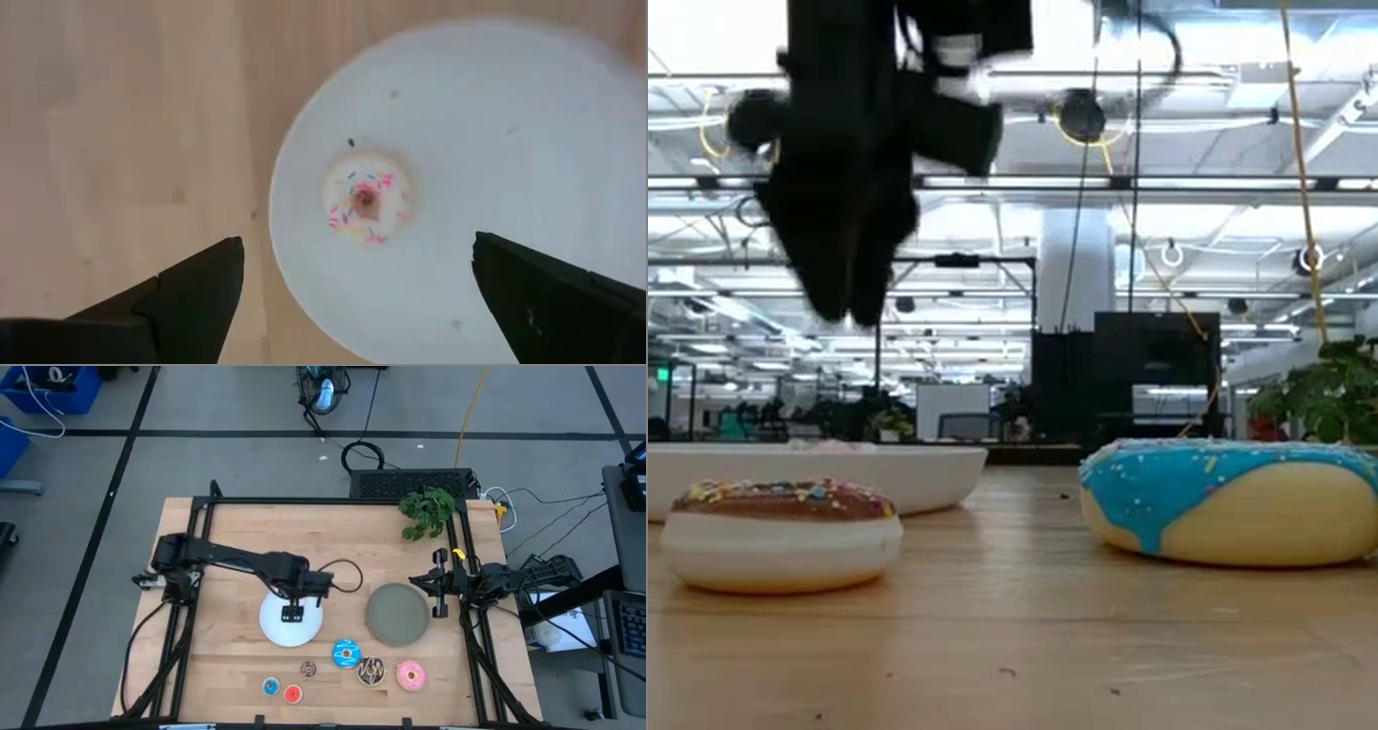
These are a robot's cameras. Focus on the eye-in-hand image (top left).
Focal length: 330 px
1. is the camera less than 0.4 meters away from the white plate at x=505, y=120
Yes.
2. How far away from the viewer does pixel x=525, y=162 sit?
0.176 meters.
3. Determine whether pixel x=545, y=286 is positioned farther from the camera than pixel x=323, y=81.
No.
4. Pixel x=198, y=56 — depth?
0.186 meters.
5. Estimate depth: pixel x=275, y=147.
0.195 meters.
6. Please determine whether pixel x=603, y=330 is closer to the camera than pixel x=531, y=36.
Yes.
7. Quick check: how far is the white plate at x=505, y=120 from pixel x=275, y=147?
0.127 meters.
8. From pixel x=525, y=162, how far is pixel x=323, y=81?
0.118 meters.
